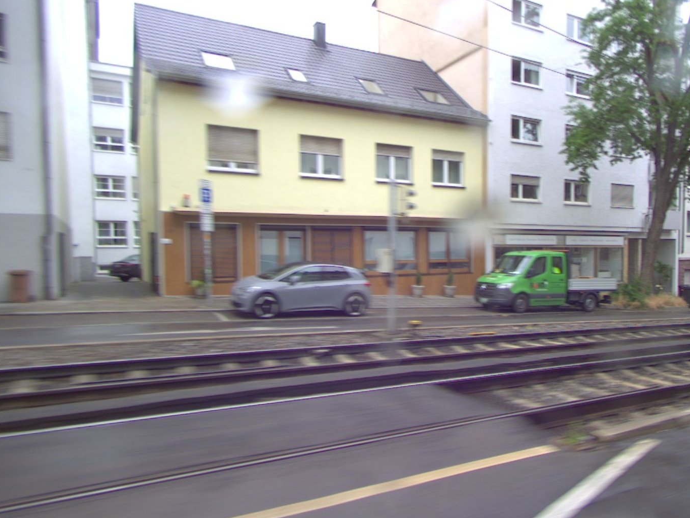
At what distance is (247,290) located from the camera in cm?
1395

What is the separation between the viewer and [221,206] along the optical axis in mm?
17338

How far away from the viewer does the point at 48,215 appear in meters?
15.9

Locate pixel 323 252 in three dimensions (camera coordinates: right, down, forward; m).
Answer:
(-0.81, -0.23, 19.79)

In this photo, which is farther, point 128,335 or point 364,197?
point 364,197

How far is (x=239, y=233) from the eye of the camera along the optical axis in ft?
60.0

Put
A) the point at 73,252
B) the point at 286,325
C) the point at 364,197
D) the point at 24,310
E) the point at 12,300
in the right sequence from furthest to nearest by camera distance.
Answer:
the point at 73,252 → the point at 364,197 → the point at 12,300 → the point at 24,310 → the point at 286,325

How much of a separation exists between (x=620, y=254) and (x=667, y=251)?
508 centimetres

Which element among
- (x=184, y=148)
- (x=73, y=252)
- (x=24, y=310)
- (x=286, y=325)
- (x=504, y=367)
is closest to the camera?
(x=504, y=367)

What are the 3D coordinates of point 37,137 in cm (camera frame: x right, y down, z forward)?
(-911, -345, 1572)

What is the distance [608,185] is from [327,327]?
22332mm

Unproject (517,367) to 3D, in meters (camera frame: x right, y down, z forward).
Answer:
(2.47, 1.49, 6.96)

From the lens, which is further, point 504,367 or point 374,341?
point 374,341

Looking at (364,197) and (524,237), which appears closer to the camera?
(364,197)

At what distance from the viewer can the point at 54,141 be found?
1832cm

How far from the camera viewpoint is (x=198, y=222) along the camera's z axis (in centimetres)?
1520

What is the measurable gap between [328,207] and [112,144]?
25324mm

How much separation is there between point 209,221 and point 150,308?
9.98 feet

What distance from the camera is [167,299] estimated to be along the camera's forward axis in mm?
15683

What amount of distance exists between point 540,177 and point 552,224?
7.99ft

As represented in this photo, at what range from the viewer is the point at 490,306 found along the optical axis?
1840 centimetres

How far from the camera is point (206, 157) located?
59.5 feet

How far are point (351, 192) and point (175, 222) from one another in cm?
678
